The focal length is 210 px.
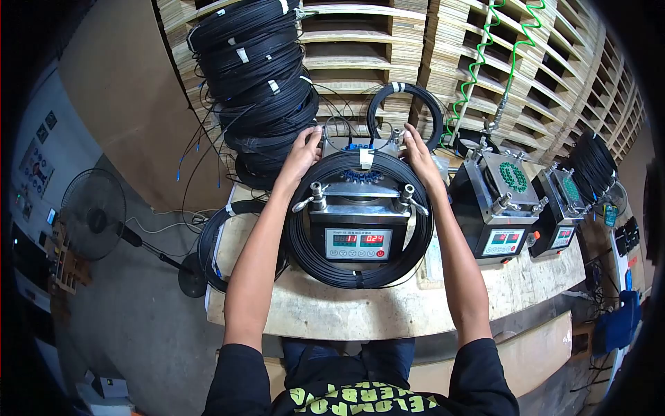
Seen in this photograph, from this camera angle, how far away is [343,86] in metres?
0.762

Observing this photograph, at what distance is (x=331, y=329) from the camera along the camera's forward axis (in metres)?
0.512

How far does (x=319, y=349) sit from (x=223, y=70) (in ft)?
2.634

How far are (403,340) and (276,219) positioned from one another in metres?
0.546

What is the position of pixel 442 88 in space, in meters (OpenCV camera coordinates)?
(0.449, -0.517, 0.703)

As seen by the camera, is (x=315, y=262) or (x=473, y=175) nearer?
(x=315, y=262)

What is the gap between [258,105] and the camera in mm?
497

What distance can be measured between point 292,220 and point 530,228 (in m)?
0.698

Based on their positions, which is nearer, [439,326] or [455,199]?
[439,326]

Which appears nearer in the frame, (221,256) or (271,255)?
(271,255)

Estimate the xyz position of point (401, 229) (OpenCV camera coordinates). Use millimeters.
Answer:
(147, 41, 464)

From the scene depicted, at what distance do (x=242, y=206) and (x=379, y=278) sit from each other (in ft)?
1.727

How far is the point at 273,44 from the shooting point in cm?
38.3

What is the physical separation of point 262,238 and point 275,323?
334 mm

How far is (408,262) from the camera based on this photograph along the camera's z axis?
44.4 centimetres

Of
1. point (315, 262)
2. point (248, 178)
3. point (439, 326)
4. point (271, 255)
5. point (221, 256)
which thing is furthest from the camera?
point (248, 178)

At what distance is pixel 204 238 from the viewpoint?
0.593 m

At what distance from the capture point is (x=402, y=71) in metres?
0.670

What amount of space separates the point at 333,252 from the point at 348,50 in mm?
835

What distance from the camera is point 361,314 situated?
53.4cm

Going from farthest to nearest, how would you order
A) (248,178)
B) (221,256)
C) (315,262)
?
(248,178)
(221,256)
(315,262)

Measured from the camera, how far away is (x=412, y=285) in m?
0.569

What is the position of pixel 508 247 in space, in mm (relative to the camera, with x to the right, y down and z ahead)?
(521, 109, 477)
